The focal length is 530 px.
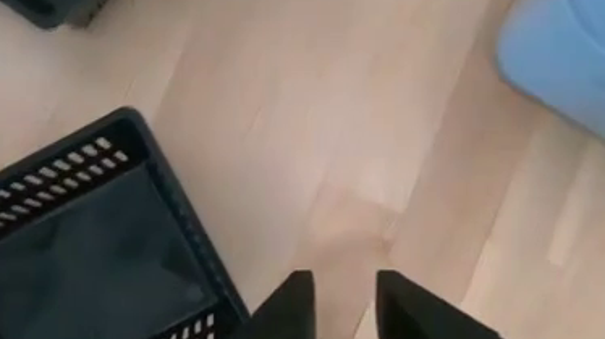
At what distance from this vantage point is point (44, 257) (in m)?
0.250

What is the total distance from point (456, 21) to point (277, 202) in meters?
0.136

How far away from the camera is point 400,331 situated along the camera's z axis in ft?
0.283

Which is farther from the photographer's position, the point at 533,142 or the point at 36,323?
the point at 533,142

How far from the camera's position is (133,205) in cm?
25.7

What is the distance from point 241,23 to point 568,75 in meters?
0.157

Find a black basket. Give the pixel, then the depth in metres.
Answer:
[16, 304], 0.246 metres

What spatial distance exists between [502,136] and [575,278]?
3.35 inches

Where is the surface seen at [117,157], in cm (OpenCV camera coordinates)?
(-8.6, -0.5, 24.2)

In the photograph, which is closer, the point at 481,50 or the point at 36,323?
the point at 36,323

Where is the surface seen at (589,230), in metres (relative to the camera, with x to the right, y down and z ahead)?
(0.154, 0.033, 0.284)

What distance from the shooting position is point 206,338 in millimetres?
239

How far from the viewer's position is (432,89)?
0.282m

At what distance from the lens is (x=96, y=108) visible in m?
0.263

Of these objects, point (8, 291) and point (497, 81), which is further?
point (497, 81)

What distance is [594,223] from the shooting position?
28.5cm

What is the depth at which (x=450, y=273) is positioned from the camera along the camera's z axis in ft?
0.889

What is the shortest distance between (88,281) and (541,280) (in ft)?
0.761
